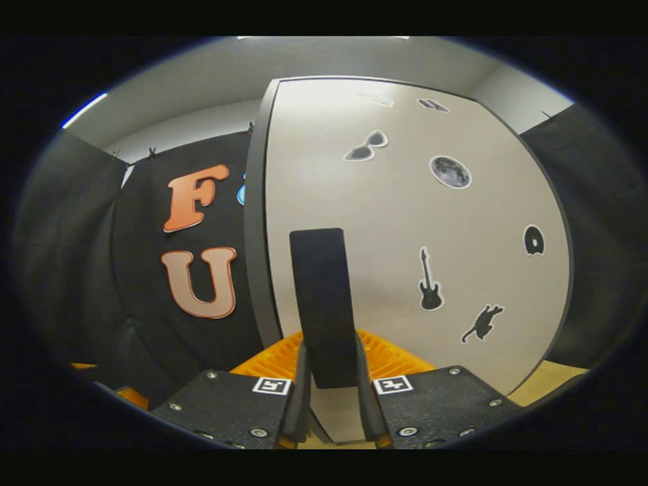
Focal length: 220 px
How far do you reckon pixel (x=327, y=360) is from the dark upright handle at (x=321, y=304)? Report lengths in centimeters. Return JSON. Answer: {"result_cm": 4.3}
Is the dark upright handle at (x=321, y=304) nearer to the camera than pixel (x=221, y=152), or the other way round? Return JSON. Answer: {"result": "dark upright handle at (x=321, y=304)"}
I want to know how far pixel (x=327, y=360) is from the camera. Report lengths in centimeters. Return JSON. Answer: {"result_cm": 11.7}
Of the two, pixel (x=234, y=187) and pixel (x=482, y=372), which is closest to the camera? Return JSON. Answer: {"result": "pixel (x=482, y=372)"}
